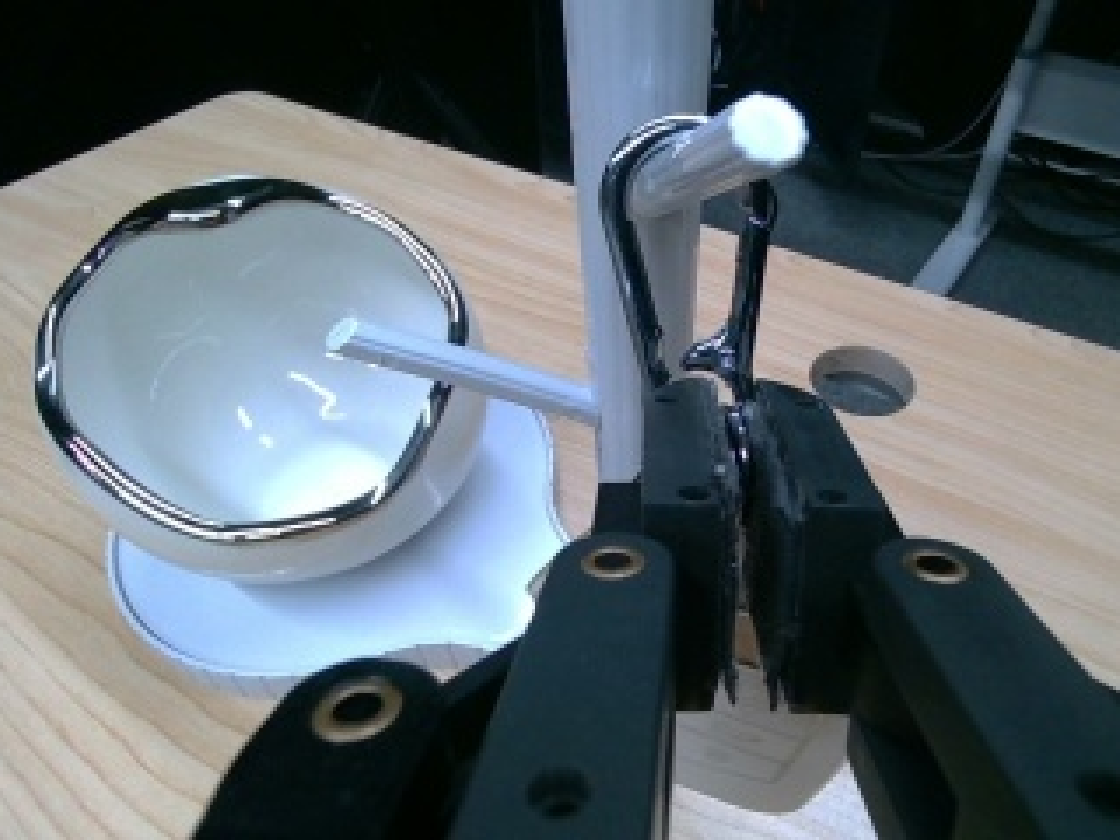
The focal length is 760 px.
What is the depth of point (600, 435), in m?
0.150
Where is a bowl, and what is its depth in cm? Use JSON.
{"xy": [264, 456], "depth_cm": 28.5}
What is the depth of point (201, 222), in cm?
22.8
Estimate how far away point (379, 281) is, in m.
0.276
